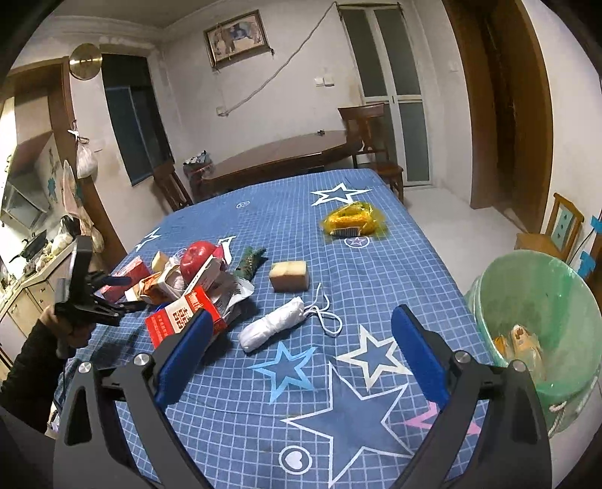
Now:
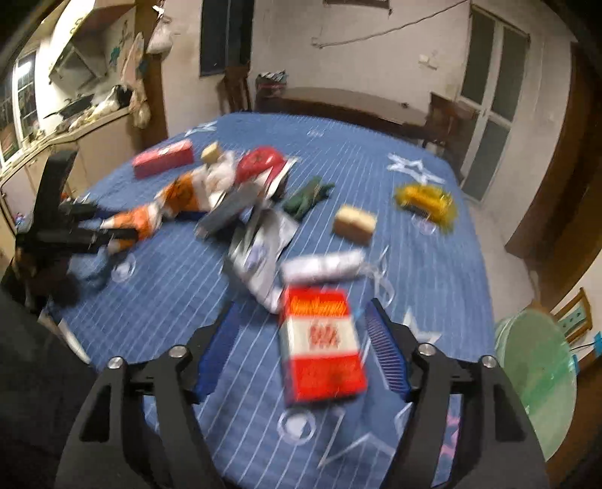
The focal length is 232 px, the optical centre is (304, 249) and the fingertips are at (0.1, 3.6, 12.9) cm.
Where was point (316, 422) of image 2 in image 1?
[310, 453]
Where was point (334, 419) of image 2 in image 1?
[325, 446]
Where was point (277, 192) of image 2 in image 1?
[221, 275]
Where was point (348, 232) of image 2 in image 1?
[285, 284]
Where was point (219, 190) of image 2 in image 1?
[176, 290]
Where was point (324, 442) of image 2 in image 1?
[325, 466]
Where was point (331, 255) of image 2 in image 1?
[274, 311]
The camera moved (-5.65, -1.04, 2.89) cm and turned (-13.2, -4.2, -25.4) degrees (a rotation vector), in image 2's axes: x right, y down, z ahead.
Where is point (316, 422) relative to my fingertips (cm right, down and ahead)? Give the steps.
Match in image 1: (310, 453)
Lens distortion: too large to triangulate
Depth by eye: about 13.6 cm
Right of the camera: about 0.9 cm
Down from the camera: about 12.8 cm
Offset = (right, down, depth) - fingertips = (0.9, 12.8, 13.6) - (0.1, 3.6, 12.9) = (0.8, 9.2, 0.7) cm
Between the fingers? no
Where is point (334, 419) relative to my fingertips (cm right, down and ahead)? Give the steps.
Match in image 1: (325, 446)
Lens distortion: too large to triangulate
Depth by eye: about 13.8 cm
Right of the camera: about 2.3 cm
Down from the camera: about 12.8 cm
Offset = (right, down, depth) - fingertips = (2.3, 12.8, 13.8) - (0.1, 3.6, 12.9) = (2.2, 9.2, 0.9) cm
Between the fingers? no
